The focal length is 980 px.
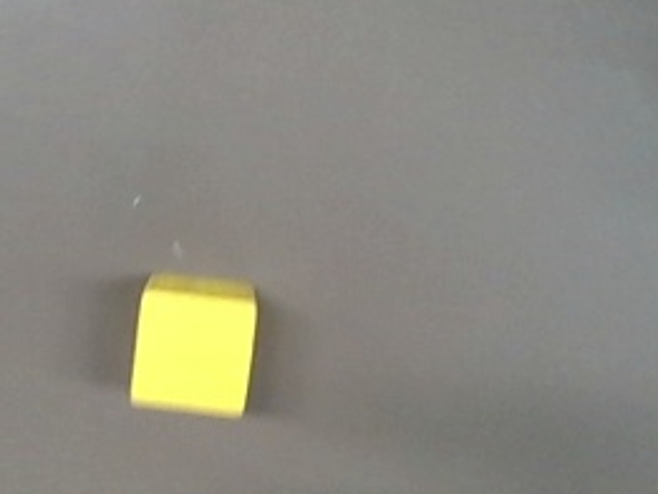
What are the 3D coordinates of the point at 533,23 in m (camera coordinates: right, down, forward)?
(0.090, -0.101, 0.458)

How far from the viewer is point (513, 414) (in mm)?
481

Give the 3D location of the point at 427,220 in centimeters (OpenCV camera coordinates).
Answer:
(4.4, -1.3, 46.5)

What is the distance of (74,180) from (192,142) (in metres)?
0.06

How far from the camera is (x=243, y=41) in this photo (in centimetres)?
44.5

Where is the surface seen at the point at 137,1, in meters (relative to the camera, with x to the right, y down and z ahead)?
(-0.088, -0.113, 0.437)

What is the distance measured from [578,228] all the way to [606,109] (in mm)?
55

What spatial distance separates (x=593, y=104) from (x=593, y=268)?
7.5 centimetres

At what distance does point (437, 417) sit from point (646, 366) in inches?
3.90

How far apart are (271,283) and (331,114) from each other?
83 mm

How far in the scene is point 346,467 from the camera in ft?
1.56

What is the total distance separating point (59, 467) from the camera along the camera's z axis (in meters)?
0.46

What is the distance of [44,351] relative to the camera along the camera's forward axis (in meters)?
0.45

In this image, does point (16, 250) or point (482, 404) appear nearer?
point (16, 250)

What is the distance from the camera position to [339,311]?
46.6cm

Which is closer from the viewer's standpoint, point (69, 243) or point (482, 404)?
point (69, 243)

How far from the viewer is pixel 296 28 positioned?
447 mm

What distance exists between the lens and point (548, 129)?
0.47m

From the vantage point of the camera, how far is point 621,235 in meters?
0.47

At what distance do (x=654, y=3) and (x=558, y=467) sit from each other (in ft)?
0.72
